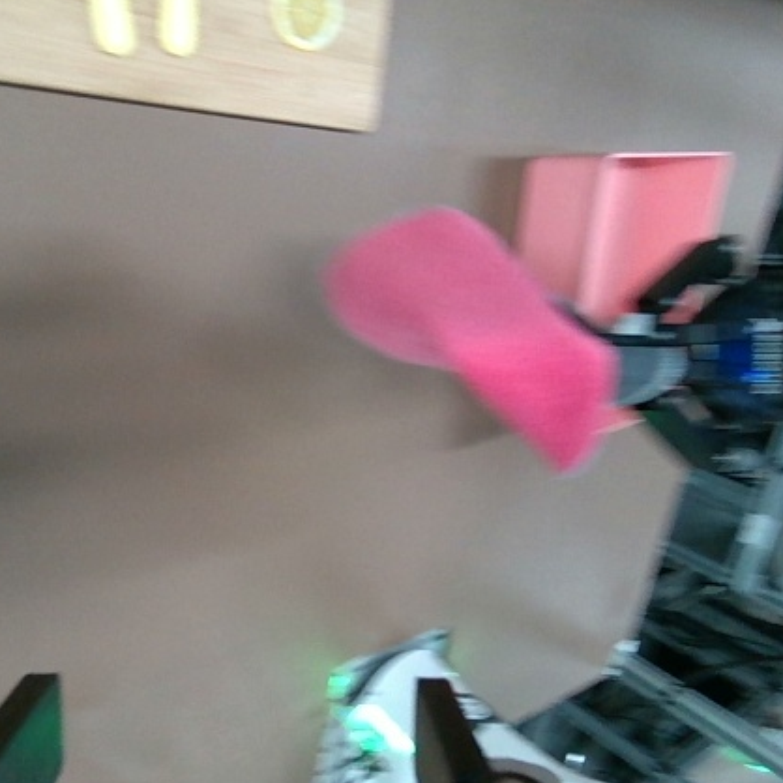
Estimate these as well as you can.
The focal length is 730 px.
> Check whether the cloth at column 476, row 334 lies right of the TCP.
yes
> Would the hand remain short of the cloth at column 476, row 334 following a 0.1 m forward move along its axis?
yes
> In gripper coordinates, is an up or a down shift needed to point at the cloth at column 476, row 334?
up
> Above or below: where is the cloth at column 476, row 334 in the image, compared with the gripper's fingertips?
above
